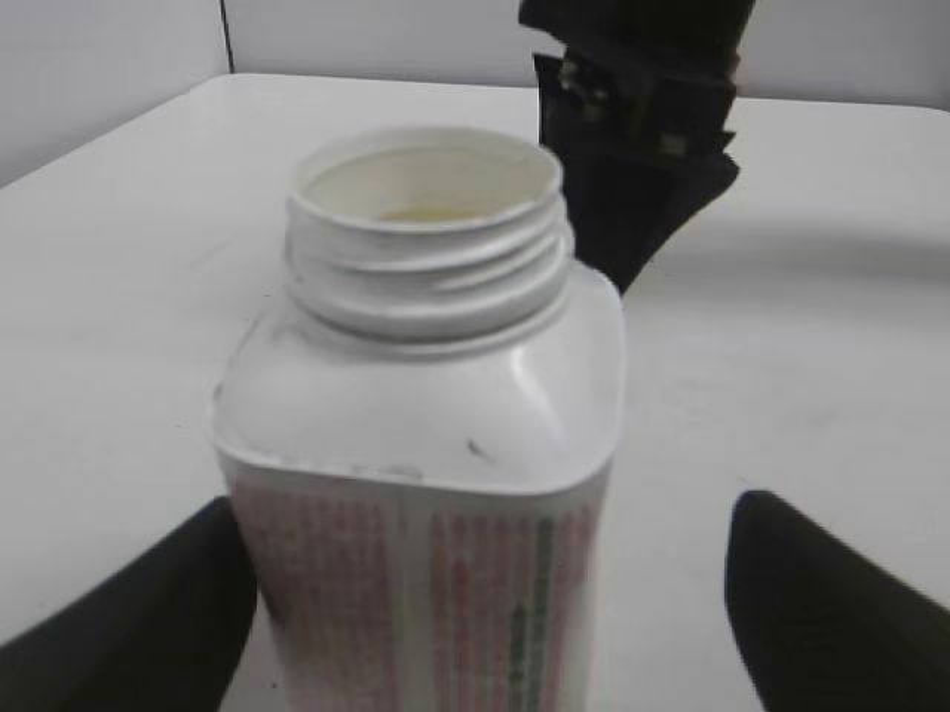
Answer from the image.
### Quick sanity check: is the bottle at [417, 429] closer than 10 centimeters to the end effector tips? (Y/N)
Y

